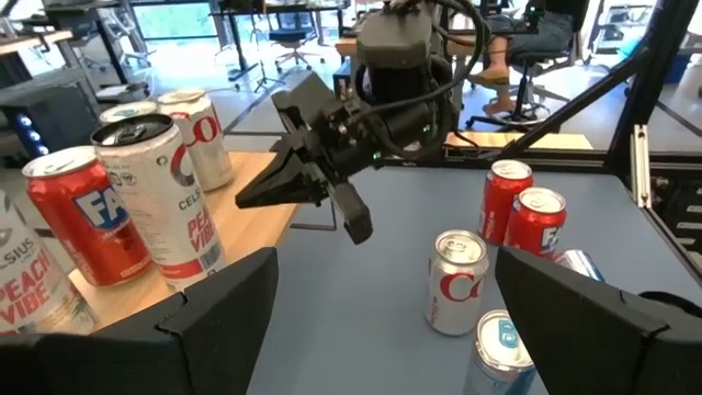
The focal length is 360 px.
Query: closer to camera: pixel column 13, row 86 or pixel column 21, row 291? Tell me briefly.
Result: Pixel column 21, row 291 is the nearer one.
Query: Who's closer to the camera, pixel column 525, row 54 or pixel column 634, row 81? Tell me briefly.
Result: It looks like pixel column 634, row 81 is nearer.
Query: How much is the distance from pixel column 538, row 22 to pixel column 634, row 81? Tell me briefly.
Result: approx 1.65 m
